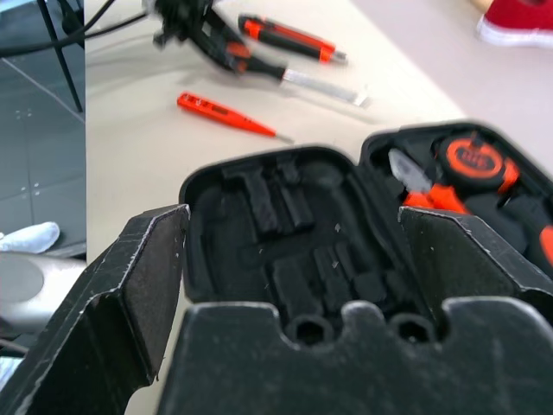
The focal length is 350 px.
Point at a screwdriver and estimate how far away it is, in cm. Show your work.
Location: (194, 104)
Edge pixels: (178, 97), (293, 140)
Apparent span = √((293 - 178)² + (140 - 97)²) = 123 px
Real span ≈ 12.4 cm
Depth = focal length × real span / apparent span = 350 × 12.4 / 123 = 35.3 cm
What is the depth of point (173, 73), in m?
0.392
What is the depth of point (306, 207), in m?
0.261
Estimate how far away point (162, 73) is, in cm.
39.0
